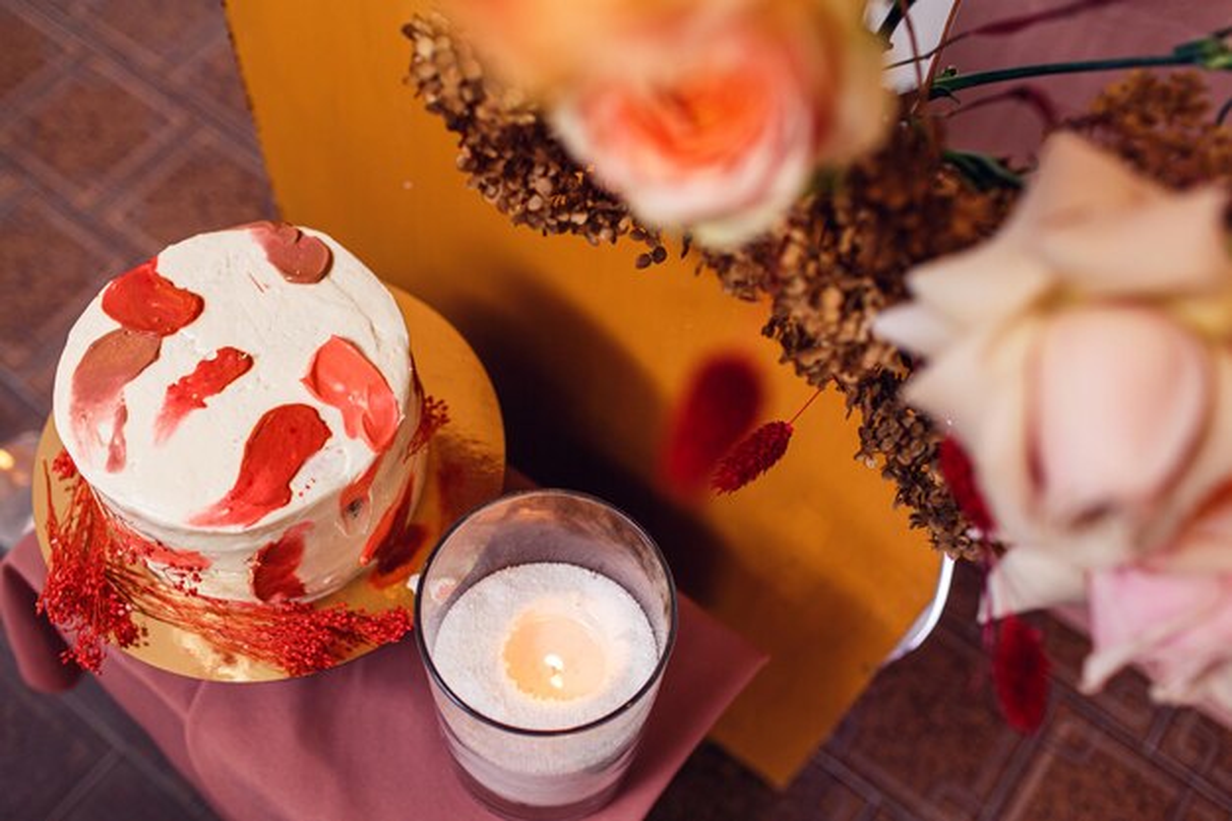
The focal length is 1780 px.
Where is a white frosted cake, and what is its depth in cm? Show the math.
Pixel: (245, 412)
Endpoints: (162, 254), (343, 581)
Size in the image = √((343 − 162)² + (581 − 254)²) = 374 px
Real size ≈ 15.9 cm
Distance = focal length × real size / size in the image = 1780 × 15.9 / 374 = 75.7 cm
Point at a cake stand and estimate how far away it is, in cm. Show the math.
Pixel: (431, 516)
Endpoints: (124, 650), (498, 406)
Size in the image = √((498 − 124)² + (650 − 406)²) = 447 px
Real size ≈ 21.6 cm
Distance = focal length × real size / size in the image = 1780 × 21.6 / 447 = 86.0 cm
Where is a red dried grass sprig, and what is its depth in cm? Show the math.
Pixel: (227, 625)
Endpoints: (50, 566), (400, 636)
Size in the image = √((400 − 50)² + (636 − 566)²) = 357 px
Real size ≈ 16.1 cm
Distance = focal length × real size / size in the image = 1780 × 16.1 / 357 = 80.3 cm
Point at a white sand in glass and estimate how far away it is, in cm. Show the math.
Pixel: (546, 646)
Endpoints: (433, 648), (658, 646)
Size in the image = √((658 − 433)² + (648 − 646)²) = 225 px
Real size ≈ 10.2 cm
Distance = focal length × real size / size in the image = 1780 × 10.2 / 225 = 80.7 cm
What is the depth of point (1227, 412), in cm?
45.0
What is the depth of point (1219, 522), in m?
0.469
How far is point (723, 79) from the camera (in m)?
0.448
